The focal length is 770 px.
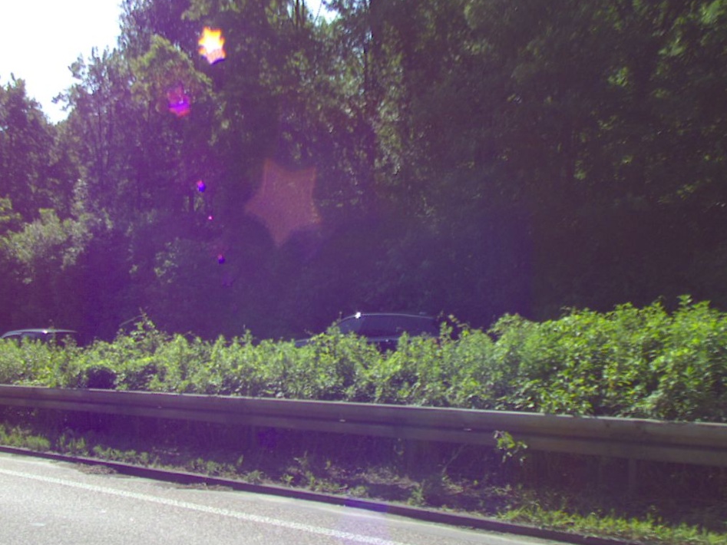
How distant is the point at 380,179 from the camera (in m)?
28.2

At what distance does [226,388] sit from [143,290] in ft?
81.5

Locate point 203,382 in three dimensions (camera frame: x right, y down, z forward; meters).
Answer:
(-1.97, 1.32, 9.25)

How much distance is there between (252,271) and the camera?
3045 cm

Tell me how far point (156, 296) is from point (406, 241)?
1088 cm

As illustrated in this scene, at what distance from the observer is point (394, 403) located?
7.74 meters

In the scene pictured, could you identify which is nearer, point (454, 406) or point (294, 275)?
point (454, 406)

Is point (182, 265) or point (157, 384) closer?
point (157, 384)

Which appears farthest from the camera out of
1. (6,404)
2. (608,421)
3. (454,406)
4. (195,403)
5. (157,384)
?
(6,404)

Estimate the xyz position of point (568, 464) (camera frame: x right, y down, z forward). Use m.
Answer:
(1.81, 1.69, 7.18)

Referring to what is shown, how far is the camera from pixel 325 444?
8.23 meters

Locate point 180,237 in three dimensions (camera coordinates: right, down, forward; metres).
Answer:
(-8.82, -1.66, 36.22)

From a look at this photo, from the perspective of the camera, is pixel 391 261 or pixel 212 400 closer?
pixel 212 400

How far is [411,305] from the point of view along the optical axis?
26511 mm

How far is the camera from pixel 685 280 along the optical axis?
74.4 ft

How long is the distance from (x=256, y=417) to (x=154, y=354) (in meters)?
3.88

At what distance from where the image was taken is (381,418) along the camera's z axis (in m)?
7.33

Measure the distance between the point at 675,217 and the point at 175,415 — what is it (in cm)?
1927

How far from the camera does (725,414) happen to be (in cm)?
620

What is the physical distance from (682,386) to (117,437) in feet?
22.1

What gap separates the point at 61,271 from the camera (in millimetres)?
35166

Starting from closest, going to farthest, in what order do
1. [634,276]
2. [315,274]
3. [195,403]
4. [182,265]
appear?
[195,403], [634,276], [315,274], [182,265]

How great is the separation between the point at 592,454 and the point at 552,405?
63 centimetres
